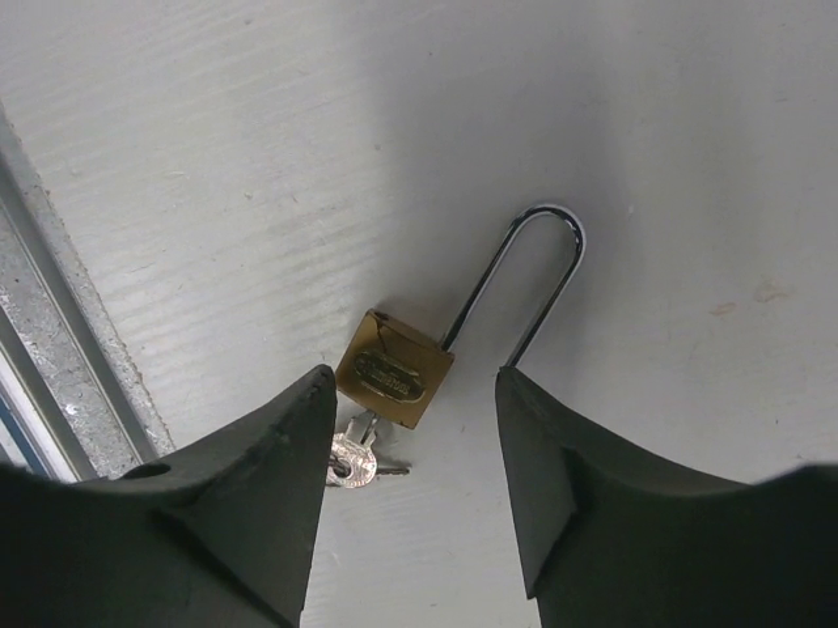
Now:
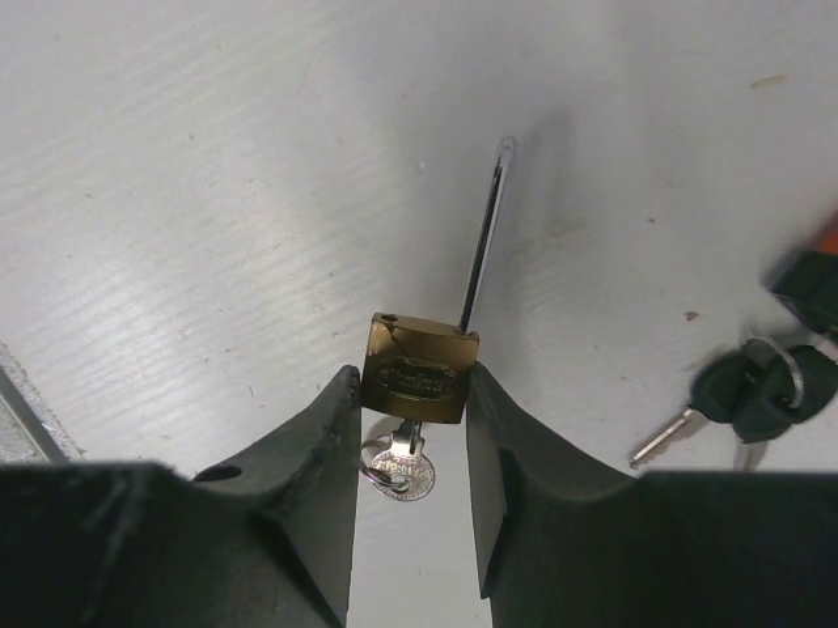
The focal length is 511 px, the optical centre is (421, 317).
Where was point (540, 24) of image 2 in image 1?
[802, 71]
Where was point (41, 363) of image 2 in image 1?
[159, 367]
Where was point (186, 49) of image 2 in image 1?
[391, 51]
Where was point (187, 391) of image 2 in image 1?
hidden
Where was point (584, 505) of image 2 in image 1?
on the gripper
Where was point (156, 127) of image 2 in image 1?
[339, 132]
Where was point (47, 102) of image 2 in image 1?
[222, 92]
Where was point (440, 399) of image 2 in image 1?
moved
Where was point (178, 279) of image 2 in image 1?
[330, 298]
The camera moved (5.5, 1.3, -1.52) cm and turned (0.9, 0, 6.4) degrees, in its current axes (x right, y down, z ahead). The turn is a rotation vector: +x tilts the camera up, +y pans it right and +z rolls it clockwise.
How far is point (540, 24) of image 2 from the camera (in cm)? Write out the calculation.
In image 1: (802, 71)
Lens distortion: small
With the camera's turn undone = (802, 71) rotated by (-0.9, 0, -6.4) degrees = (770, 40)
Parallax in x = 770 - 540 = 230 px
Pixels from centre = 770 - 421 = 349 px
Depth = (focal length * move right - pixels from centre * move ahead) / parallax = (511 * 5.5 - 349 * (-1.52)) / 230 = (2810.5 - (-530.48)) / 230 = 3340.98 / 230 = 14.5 cm
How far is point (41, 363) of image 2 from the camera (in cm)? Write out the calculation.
In image 1: (159, 367)
Lens distortion: small
With the camera's turn undone = (159, 367) rotated by (-0.9, 0, -6.4) degrees = (166, 404)
Parallax in x = 166 - 41 = 125 px
Pixels from centre = 166 - 421 = -255 px
Depth = (focal length * move right - pixels from centre * move ahead) / parallax = (511 * 5.5 - (-255) * (-1.52)) / 125 = (2810.5 - 387.6) / 125 = 2422.9 / 125 = 19.4 cm
